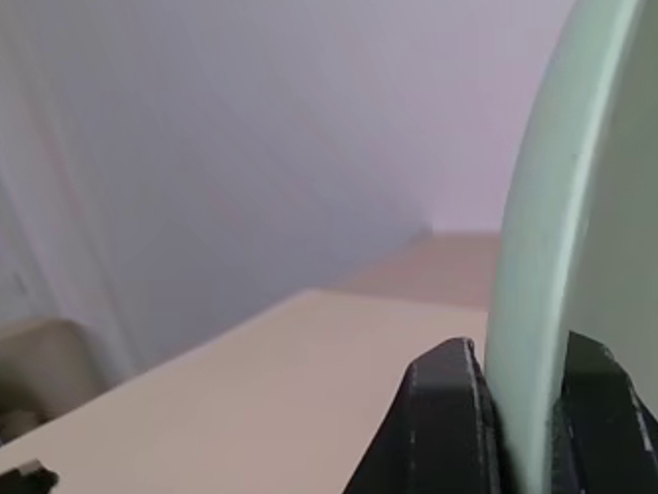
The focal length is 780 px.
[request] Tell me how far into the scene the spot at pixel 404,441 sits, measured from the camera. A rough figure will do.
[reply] 7 cm.
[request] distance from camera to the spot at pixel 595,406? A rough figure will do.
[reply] 7 cm.
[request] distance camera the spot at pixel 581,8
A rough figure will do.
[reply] 8 cm.
